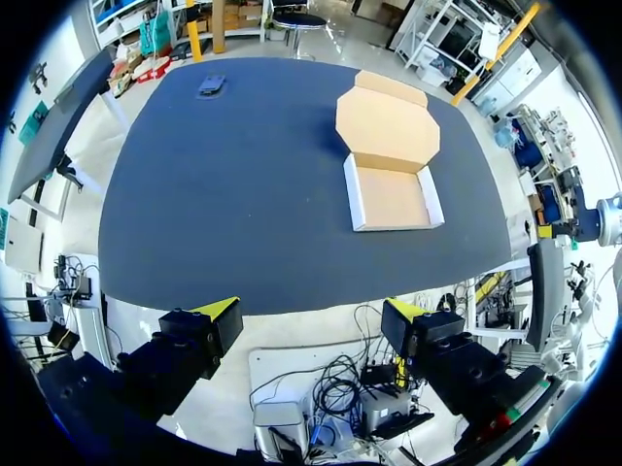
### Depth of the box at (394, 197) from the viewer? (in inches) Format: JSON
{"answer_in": 15.7}

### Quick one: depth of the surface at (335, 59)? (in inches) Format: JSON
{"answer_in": 70.3}

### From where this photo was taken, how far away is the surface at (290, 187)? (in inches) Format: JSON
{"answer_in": 14.2}

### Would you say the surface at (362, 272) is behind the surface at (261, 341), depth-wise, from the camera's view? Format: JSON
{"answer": false}

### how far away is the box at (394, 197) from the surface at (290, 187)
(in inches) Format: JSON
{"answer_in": 8.3}

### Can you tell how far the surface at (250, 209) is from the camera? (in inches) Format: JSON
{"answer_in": 13.2}

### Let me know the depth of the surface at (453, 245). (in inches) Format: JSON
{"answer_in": 16.0}

